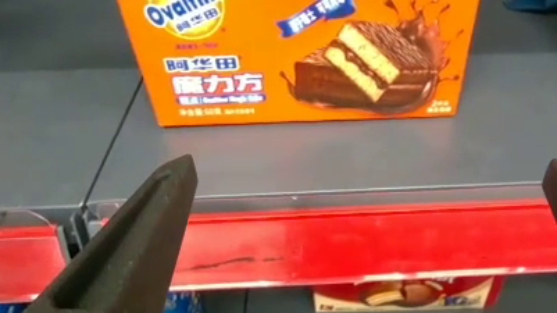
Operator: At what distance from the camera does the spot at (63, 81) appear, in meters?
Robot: Maybe 0.331 m.
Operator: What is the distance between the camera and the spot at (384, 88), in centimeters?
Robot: 24.7 cm, roughly.
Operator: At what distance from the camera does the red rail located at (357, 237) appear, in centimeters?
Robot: The camera is 21.8 cm from the red rail located at (357, 237).
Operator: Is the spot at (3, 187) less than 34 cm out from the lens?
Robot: yep
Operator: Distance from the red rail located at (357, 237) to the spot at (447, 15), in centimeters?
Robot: They're about 11.7 cm apart.
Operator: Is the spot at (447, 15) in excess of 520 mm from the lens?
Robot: nope
